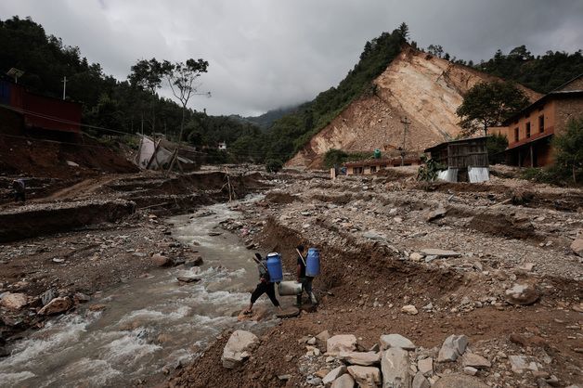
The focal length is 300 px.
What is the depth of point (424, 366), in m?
3.955
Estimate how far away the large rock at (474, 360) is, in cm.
384.8
